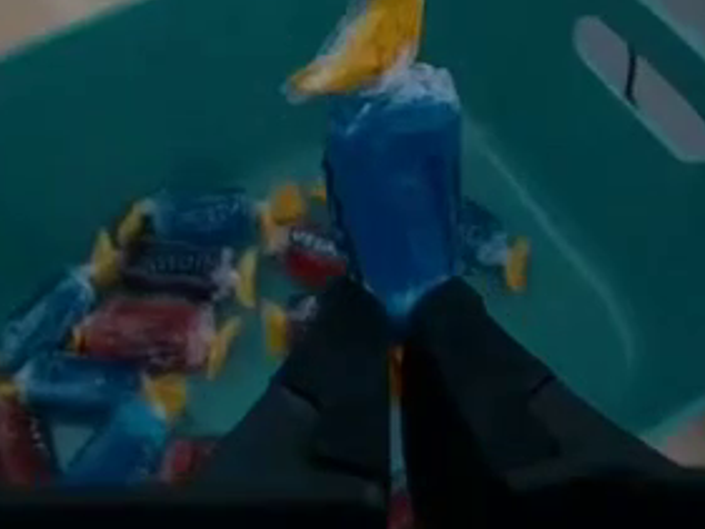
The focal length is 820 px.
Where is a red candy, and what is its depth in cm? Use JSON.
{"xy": [149, 329], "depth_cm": 22.5}
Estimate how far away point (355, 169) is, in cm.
9.6
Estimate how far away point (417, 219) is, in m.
0.097
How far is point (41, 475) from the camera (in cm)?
20.3
